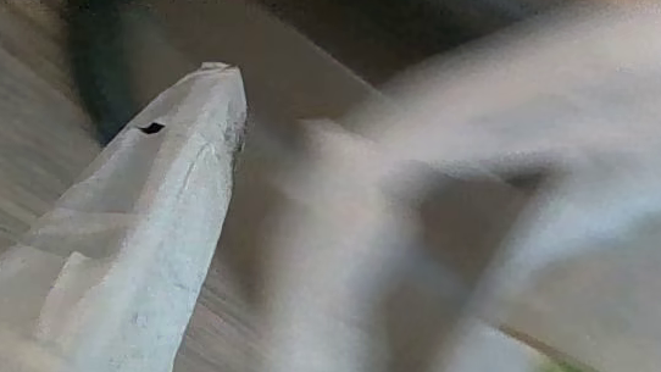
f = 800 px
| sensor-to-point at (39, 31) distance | 0.397m. |
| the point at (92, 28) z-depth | 0.394m. |
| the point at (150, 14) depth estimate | 0.369m. |
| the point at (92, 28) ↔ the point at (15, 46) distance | 0.036m. |
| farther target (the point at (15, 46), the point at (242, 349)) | The point at (242, 349). |
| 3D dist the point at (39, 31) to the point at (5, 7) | 0.017m. |
